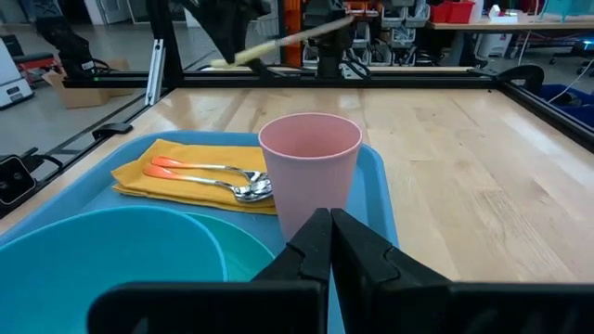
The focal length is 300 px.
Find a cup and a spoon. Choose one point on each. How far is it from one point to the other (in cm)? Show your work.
Cup: pixel (310, 142), depth ≈ 26.7 cm
Spoon: pixel (252, 193), depth ≈ 32.3 cm
Gap in the image plane ≈ 7.8 cm
Depth gap = 32.3 - 26.7 = 5.6 cm
Distance = sqrt(gap in the image plane^2 + depth gap^2) = sqrt(7.8^2 + 5.6^2) = 9.6 cm
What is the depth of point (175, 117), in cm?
52.6
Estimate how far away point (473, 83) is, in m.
0.62
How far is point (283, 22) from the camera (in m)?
2.29
